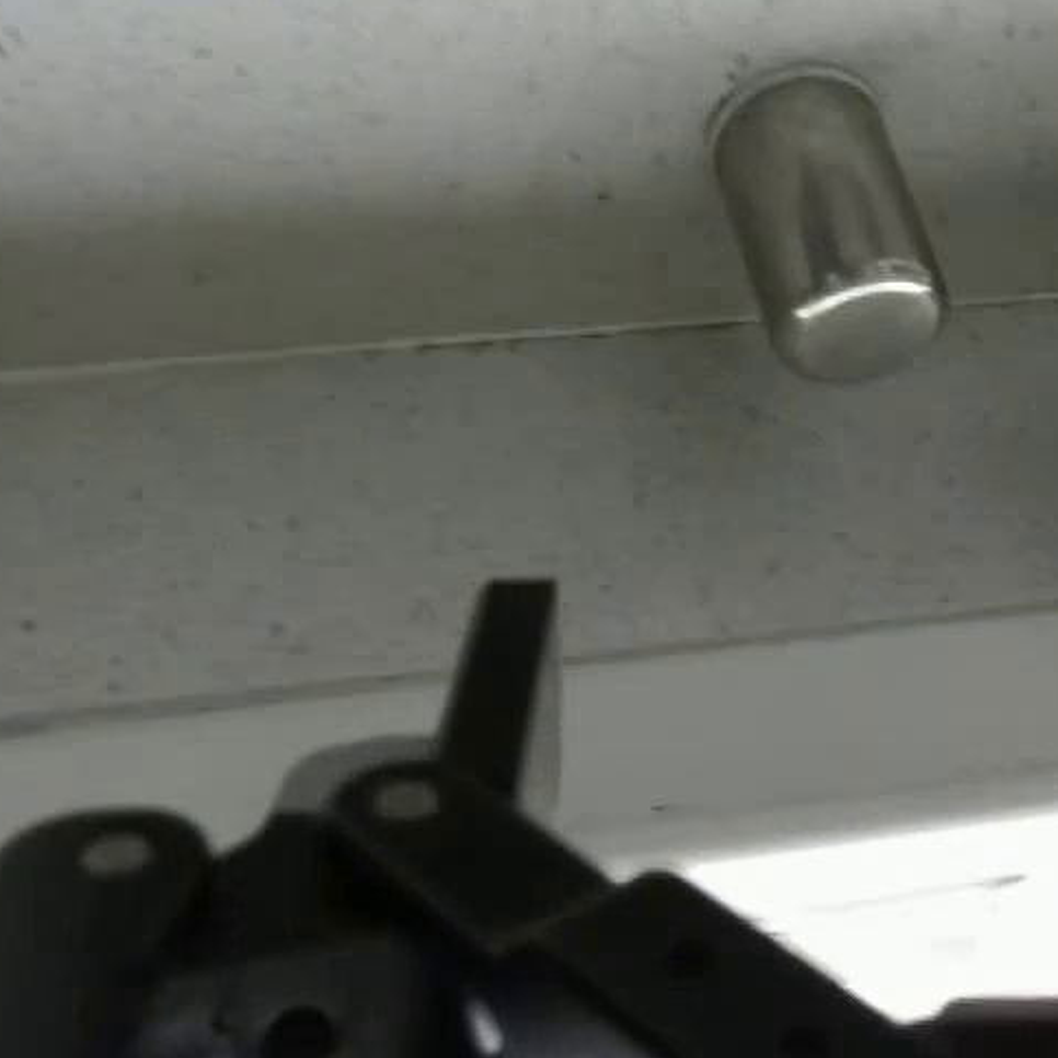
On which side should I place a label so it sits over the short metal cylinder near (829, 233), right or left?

right

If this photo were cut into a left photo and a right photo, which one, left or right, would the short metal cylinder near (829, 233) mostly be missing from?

left

